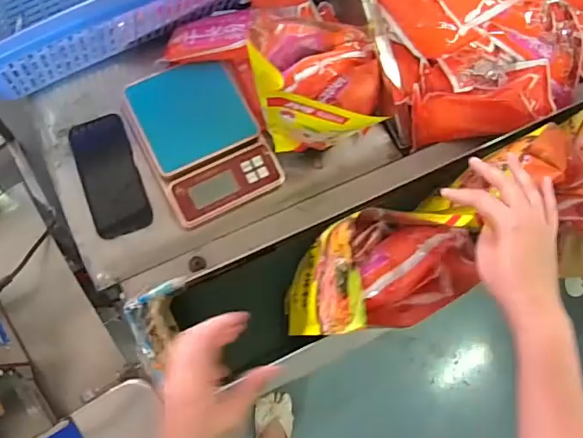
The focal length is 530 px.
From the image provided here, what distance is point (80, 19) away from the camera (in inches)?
22.47

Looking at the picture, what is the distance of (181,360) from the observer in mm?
413

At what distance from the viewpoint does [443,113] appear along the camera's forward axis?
2.442 feet

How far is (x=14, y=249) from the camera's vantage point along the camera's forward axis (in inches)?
28.91

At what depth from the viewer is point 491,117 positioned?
29.18 inches

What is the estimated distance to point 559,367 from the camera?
0.383m

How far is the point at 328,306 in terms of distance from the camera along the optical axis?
0.558 metres

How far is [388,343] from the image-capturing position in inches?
52.92

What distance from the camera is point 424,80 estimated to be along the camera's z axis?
2.598ft
